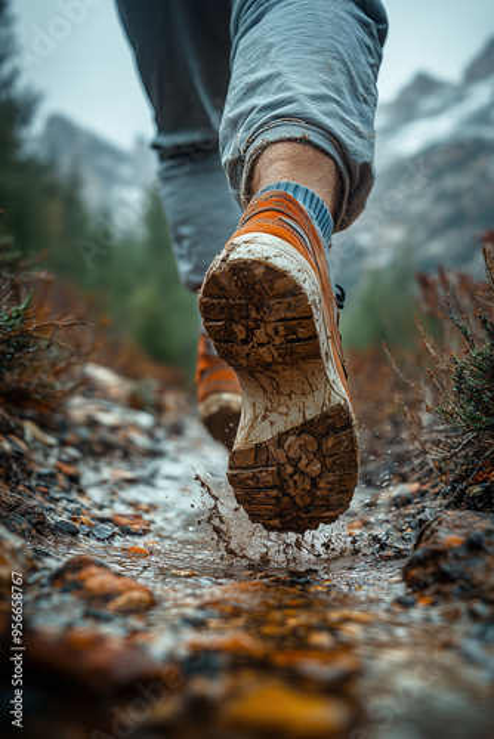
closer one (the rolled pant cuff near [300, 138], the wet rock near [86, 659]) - the wet rock
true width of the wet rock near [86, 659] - 6.8 centimetres
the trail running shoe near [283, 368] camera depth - 56.3 centimetres
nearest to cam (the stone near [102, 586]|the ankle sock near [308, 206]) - the stone
